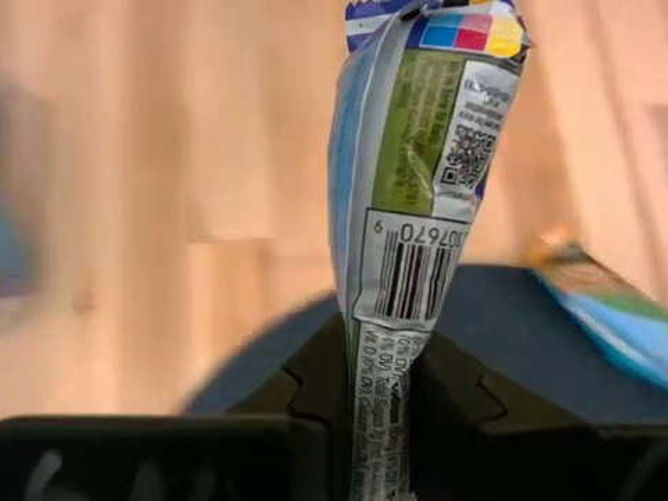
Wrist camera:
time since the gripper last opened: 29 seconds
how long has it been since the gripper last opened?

29 seconds

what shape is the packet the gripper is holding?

long and narrow

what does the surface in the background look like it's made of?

it looks like it's made of light-colored wood.

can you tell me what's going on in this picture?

a black gripper is holding a shiny snack-style wrapper upright over a wooden surface, with a dark blue round thing and another colorful wrapper blurred behind it.

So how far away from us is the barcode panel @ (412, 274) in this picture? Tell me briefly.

Its depth is about 2.8 inches.

